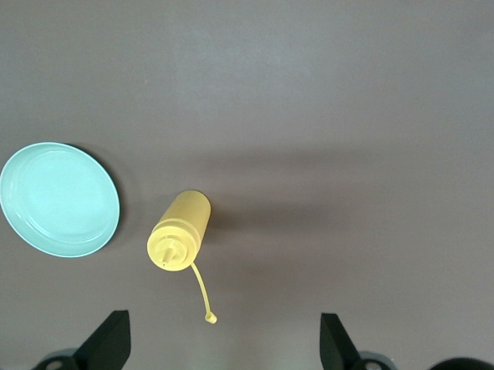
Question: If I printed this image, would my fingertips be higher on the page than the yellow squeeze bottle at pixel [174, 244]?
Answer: No.

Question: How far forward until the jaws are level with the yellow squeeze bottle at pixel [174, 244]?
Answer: The yellow squeeze bottle at pixel [174, 244] is 223 millimeters ahead.

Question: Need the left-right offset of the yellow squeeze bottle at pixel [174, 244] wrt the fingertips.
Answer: My estimate is 77 millimeters left.

